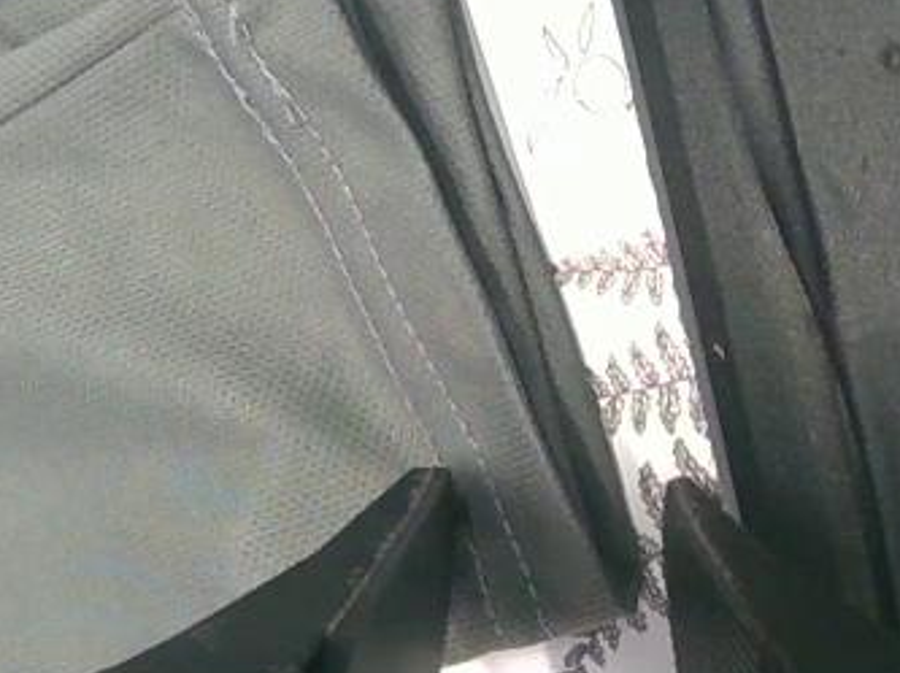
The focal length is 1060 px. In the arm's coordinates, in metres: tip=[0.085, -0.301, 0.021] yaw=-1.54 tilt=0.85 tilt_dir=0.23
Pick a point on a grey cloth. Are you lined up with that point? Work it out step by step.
Grey cloth: pixel (128, 244)
Spot straight below the gripper: (552, 495)
Gap right in the image: about -0.072 m
Gap up in the image: about 0.036 m
Image right, in the arm's axes = (cos(yaw), sin(yaw)) = (cos(-1.54), sin(-1.54)) = (0.031, -1.000)
Image up, in the arm's axes = (-sin(yaw), cos(yaw)) = (1.000, 0.031)
Move = gap right * image right + gap up * image up = -0.072 * (0.031, -1.000) + 0.036 * (1.000, 0.031) = (0.034, 0.073) m
New position = tip + move = (0.085, -0.301) + (0.034, 0.073) = (0.119, -0.228) m
Length of the move = sqrt(0.034^2 + 0.073^2) = 0.081 m
Lined up (within 0.02 m)? 0.081 >= 0.02, so no
